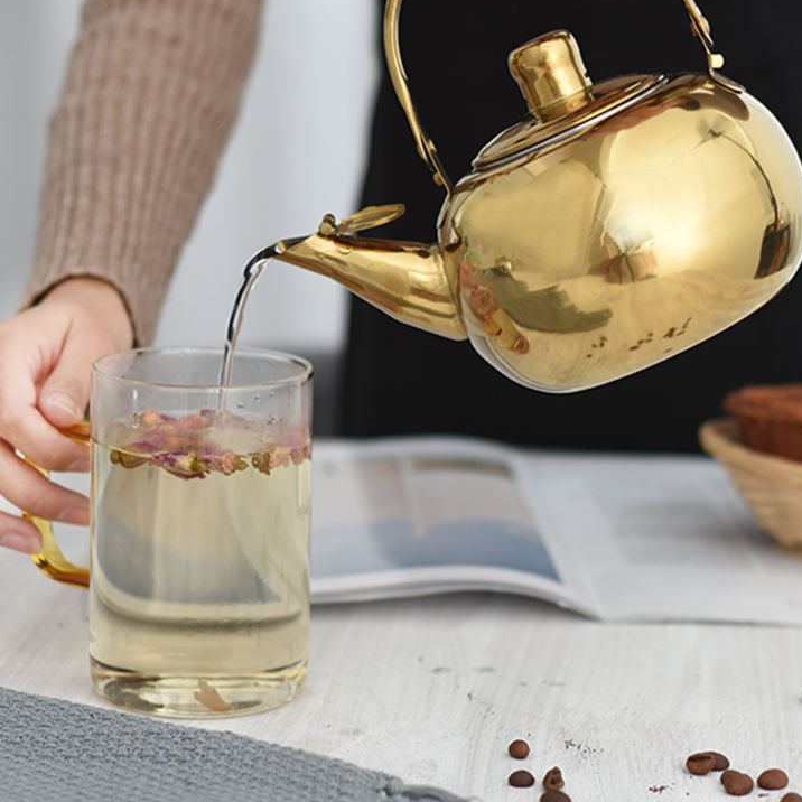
The range from the camera to the teapot lid at 560,95 is 76.8 centimeters.
The longest side of the teapot lid at 560,95 is approximately 8.4 centimeters.
Between the teapot spout at 385,277 and the teapot body at 626,235, the one that would be longer end to end is the teapot body.
The vector from the teapot lid at 560,95 to the teapot body at 626,235 has a length of 7.2 centimeters.
At its longest, the glass cup gold handle at 48,538 measures roughly 6.8 centimeters.
Going straight from the teapot spout at 385,277 to the glass cup gold handle at 48,538 covers 20.0 centimeters.
